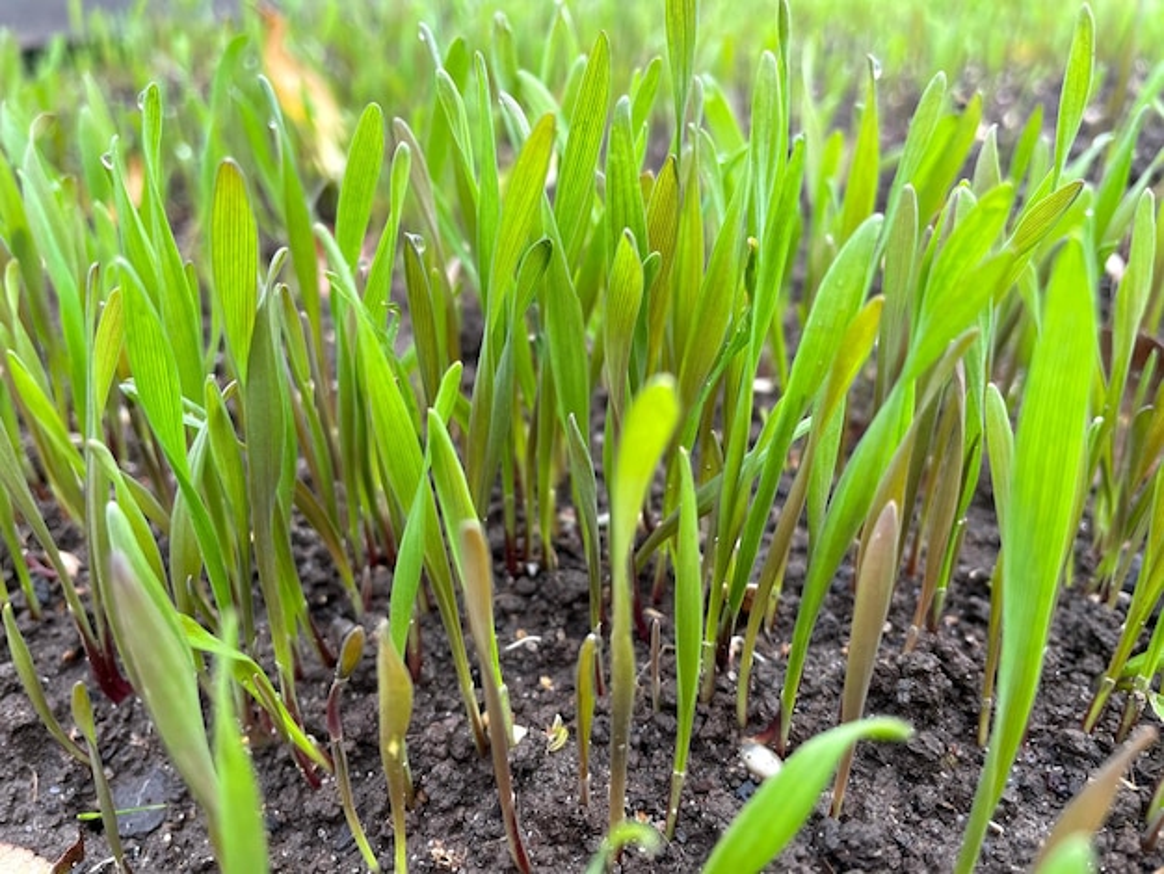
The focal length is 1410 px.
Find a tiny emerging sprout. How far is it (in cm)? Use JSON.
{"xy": [586, 709], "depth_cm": 20.3}
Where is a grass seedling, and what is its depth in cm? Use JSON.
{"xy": [1036, 519], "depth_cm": 16.7}
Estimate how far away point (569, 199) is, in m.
0.228
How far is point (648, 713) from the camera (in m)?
0.242
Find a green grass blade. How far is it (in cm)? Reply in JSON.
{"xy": [625, 514], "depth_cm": 15.5}
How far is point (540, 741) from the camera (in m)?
0.237
